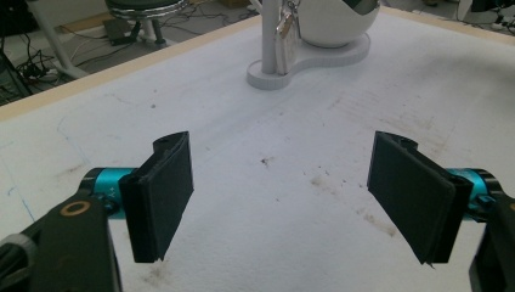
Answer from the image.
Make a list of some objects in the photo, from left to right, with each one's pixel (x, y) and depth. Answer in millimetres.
1. white stand: [64, 66]; 1477 mm
2. white stand: [262, 74]; 334 mm
3. white bowl: [323, 23]; 349 mm

